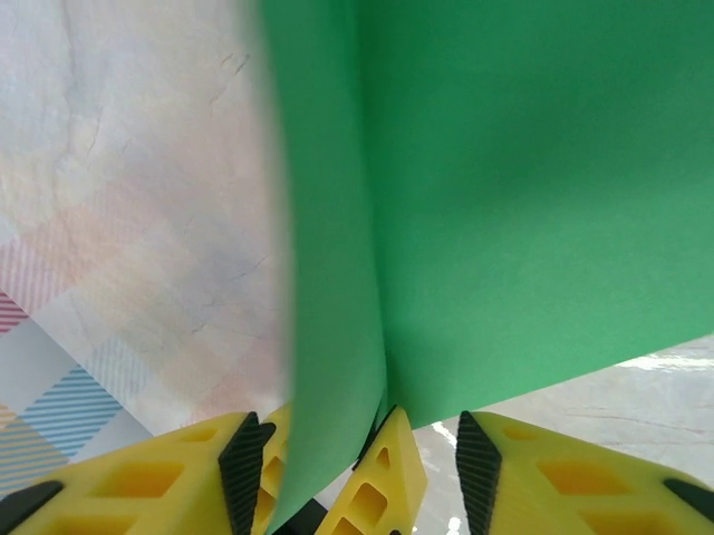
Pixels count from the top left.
Please tell me the depth of the point at 165,485 as seen from the camera. Give it in millimeters. -> Around 71 millimetres.
Tell me how much more distant the point at 415,469 is than the point at 512,95. Give it in millimeters. -> It's 54 millimetres deeper.
Determine whether the point at 627,221 is located at a distance greater than 50 millimetres from the camera. Answer yes or no. -> Yes
Does the point at 597,348 appear deeper in the image than the point at 125,349? Answer yes or no. -> No
Is the point at 534,313 less than 66 millimetres from the camera? Answer yes or no. -> No
Tell me how far it is between the point at 534,313 and the point at 125,349. Give it in millimeters. -> They're about 370 millimetres apart.
